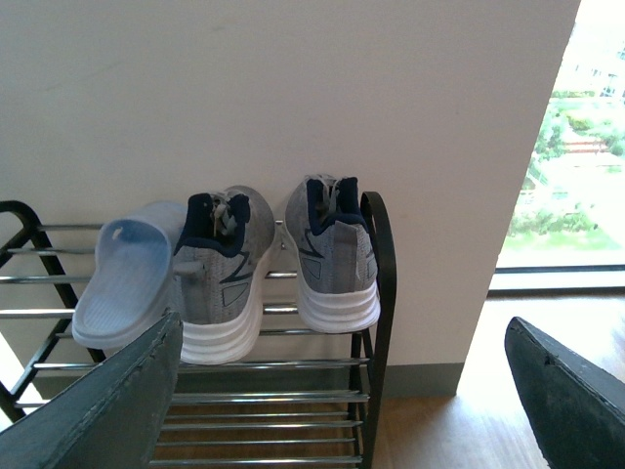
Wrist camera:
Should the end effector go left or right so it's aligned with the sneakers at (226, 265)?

left

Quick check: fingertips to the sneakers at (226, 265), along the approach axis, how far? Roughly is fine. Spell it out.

eight inches

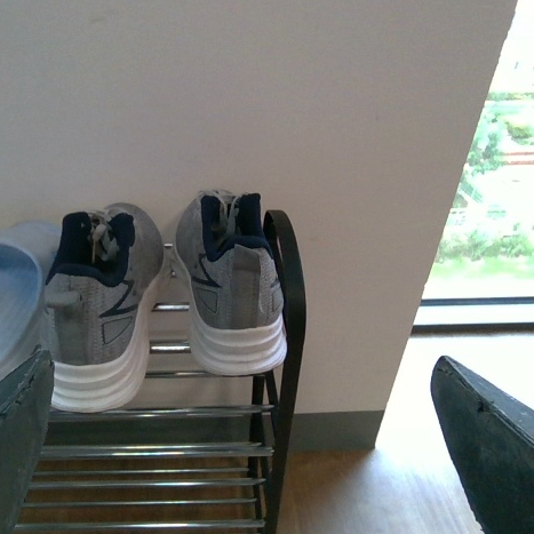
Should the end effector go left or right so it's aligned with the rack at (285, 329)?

right

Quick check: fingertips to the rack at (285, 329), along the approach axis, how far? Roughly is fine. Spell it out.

eight inches

